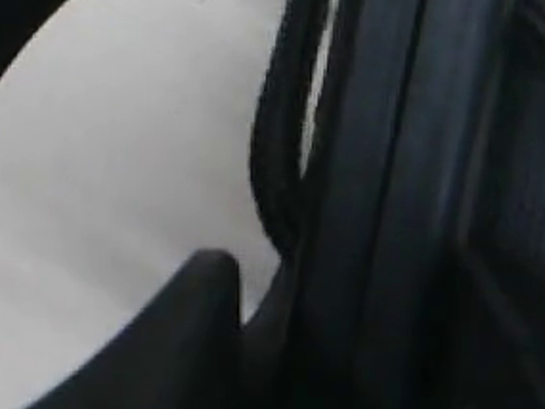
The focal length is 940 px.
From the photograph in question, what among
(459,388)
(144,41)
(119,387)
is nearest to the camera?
(119,387)

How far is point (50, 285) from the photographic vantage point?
1.184ft

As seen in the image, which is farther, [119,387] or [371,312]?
[371,312]

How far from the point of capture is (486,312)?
3.91 inches

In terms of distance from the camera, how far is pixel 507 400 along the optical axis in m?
0.09

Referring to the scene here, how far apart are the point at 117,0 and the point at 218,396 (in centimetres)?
27.0

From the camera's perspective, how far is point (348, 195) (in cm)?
11.2

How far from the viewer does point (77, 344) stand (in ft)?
1.18

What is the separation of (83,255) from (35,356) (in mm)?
41

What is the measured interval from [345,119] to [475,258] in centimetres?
2.3

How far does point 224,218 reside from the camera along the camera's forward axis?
13.64 inches

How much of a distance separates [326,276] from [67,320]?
263mm

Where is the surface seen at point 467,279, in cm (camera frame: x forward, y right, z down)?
(10.8, 2.2, 0.9)

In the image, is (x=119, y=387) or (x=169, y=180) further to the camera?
(x=169, y=180)

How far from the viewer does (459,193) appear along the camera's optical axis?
0.11 m

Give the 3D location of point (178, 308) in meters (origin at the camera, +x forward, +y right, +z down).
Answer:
(0.099, -0.010, 0.011)

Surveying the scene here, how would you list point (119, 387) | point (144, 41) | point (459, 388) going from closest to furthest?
point (119, 387)
point (459, 388)
point (144, 41)

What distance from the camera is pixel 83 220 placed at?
1.172 feet

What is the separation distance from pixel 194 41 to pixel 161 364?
0.27 m

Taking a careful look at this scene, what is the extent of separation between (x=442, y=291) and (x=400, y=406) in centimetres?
1.4

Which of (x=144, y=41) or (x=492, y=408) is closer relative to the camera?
(x=492, y=408)

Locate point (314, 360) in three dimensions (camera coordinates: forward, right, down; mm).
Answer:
(114, 5, 18)

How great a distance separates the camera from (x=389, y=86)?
10.9 cm
